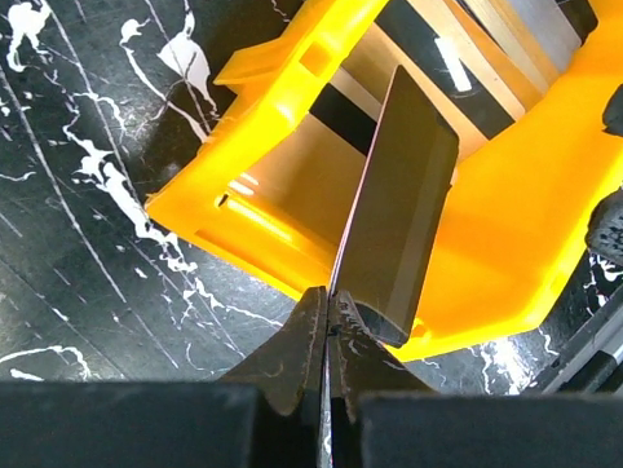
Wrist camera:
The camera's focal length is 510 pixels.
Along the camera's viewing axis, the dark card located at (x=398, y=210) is 17 cm out.
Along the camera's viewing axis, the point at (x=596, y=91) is 19 cm out.
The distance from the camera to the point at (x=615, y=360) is 33 cm.
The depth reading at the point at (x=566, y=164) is 18 cm.
